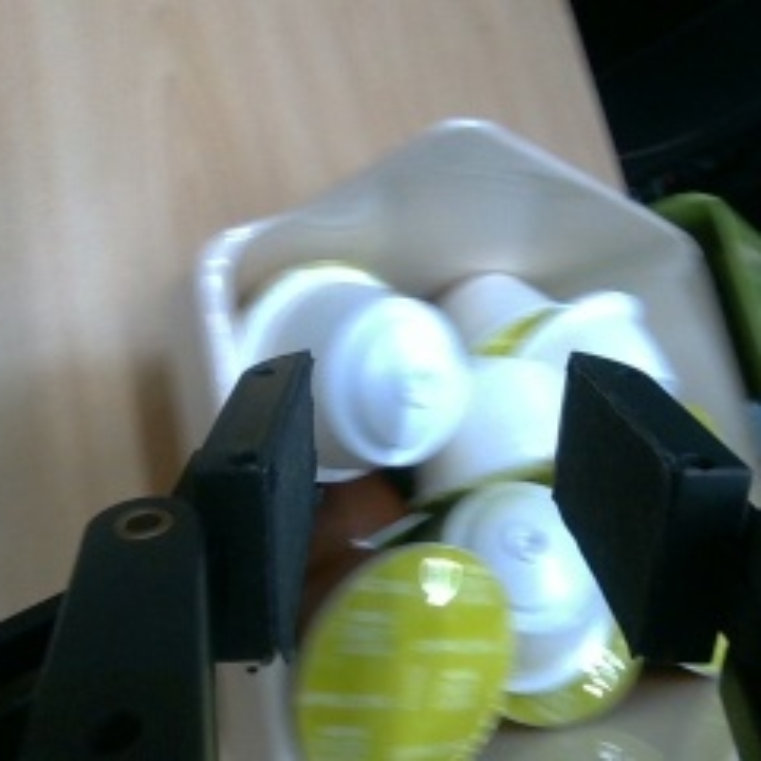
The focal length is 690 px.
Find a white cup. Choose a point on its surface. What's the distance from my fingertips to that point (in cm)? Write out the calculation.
Where the fingertips would meet: pixel (424, 420), depth ≈ 11.2 cm
White cup: pixel (378, 337), depth ≈ 14.7 cm
Ahead = object depth − fingertip depth = 14.7 − 11.2 = 3.5 cm
Right of the fingertips ≈ -0.7 cm
Down from the fingertips ≈ -1.5 cm
Total distance = √(ahead² + right² + down²) = √(3.5² + (-0.7)² + (-1.5)²) = 3.9 cm
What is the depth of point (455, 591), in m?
0.143
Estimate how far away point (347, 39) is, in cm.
33.3
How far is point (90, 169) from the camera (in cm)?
20.3
